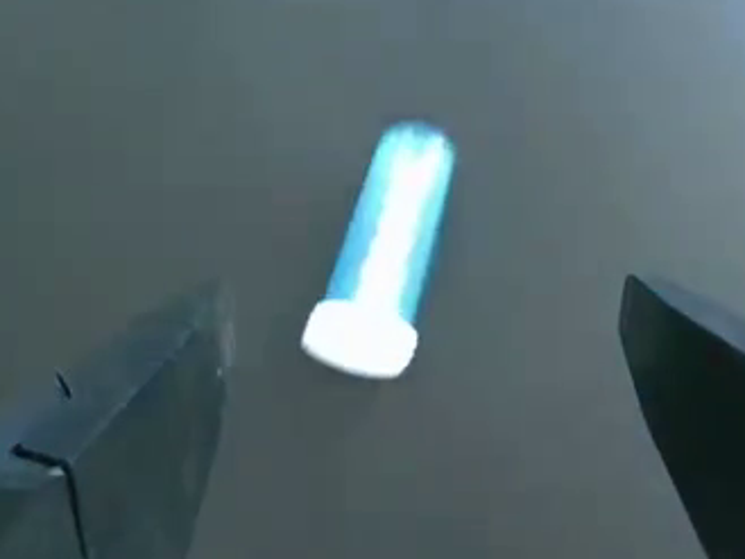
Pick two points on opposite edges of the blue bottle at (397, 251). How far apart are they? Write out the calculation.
True size ≈ 2.3 cm
Edges: (344, 234), (428, 262)
Apparent size = √((428 − 344)² + (262 − 234)²) = 89 px
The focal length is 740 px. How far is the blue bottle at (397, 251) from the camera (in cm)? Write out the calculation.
Depth = focal length × true size ÷ apparent size = 740 × 2.3 ÷ 89 = 19.1 cm
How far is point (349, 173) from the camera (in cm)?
22.2
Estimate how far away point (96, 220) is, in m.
0.220
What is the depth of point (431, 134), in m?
0.226
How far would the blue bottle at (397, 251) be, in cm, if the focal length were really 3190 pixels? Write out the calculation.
Depth = focal length × true size ÷ apparent size = 3190 × 2.3 ÷ 89 = 82.4 cm
